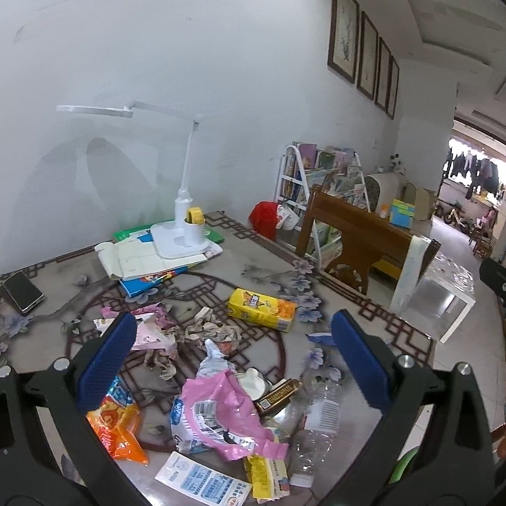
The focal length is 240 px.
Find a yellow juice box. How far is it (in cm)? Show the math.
Location: (250, 306)
Edges: (229, 300), (292, 318)
Apparent size = √((292 − 229)² + (318 − 300)²) = 66 px
Physical size ≈ 13.3 cm
Distance from the camera = focal length × physical size ÷ apparent size = 240 × 13.3 ÷ 66 = 48.4 cm
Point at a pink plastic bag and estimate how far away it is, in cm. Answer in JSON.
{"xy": [220, 413], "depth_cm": 22.6}
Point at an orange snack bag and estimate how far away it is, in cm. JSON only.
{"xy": [114, 422], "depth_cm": 22.7}
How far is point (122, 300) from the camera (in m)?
0.49
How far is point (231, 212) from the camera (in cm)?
104.0
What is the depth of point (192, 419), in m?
0.22
